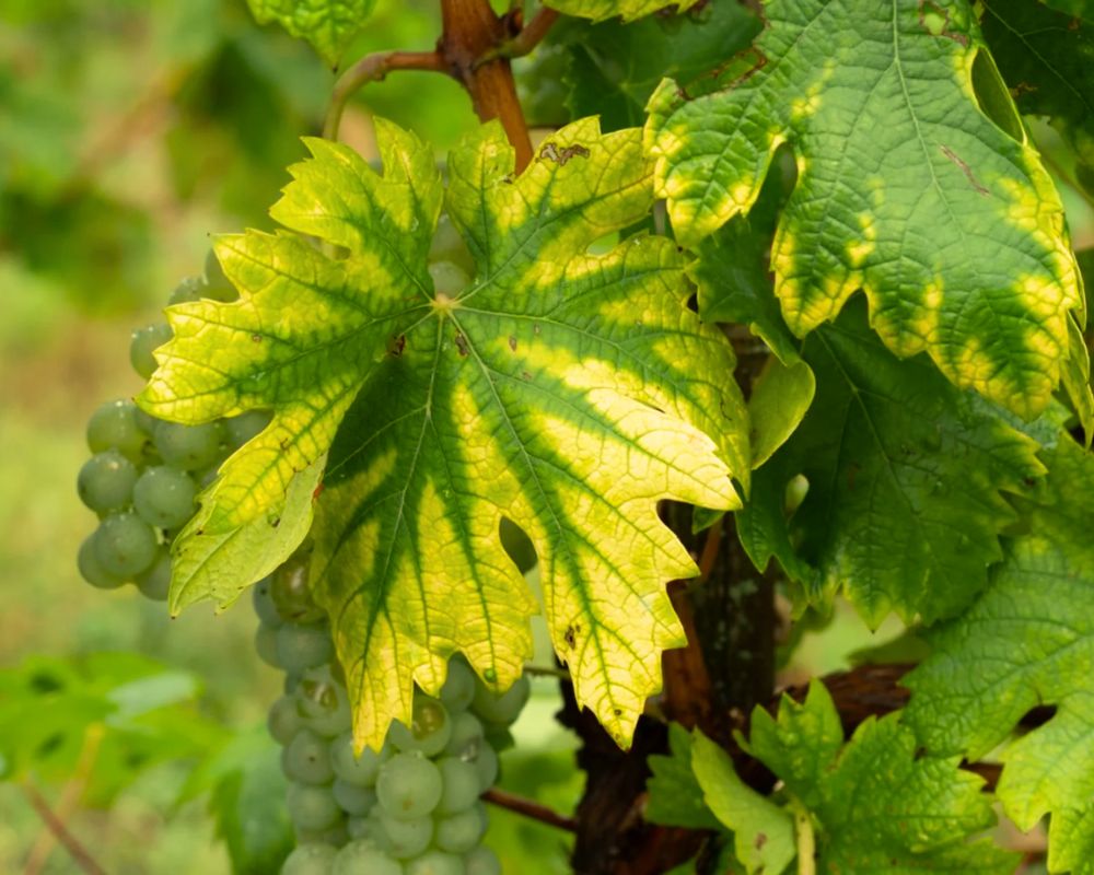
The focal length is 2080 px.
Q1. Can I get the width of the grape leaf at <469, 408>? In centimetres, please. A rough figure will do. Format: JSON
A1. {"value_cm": 13}

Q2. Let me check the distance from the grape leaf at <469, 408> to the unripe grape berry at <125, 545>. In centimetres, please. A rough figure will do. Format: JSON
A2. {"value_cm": 9}

